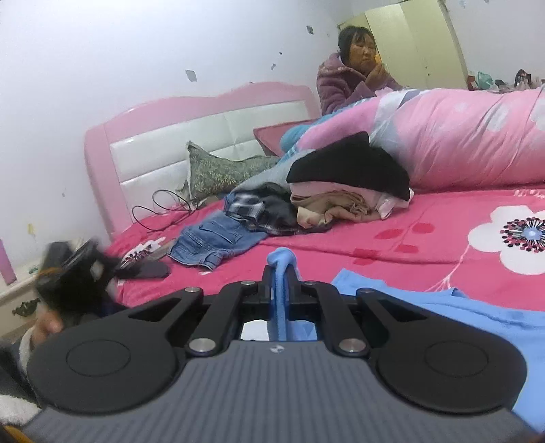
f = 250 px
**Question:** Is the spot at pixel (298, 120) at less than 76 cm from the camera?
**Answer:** No.

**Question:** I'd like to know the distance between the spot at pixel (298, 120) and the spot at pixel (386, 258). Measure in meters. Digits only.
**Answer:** 1.479

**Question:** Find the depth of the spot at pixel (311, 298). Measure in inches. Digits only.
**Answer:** 3.7

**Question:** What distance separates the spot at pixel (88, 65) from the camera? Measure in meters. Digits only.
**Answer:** 0.902

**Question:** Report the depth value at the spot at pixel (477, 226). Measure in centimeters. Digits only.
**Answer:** 36.7

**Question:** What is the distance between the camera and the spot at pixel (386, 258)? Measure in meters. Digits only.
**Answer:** 0.392

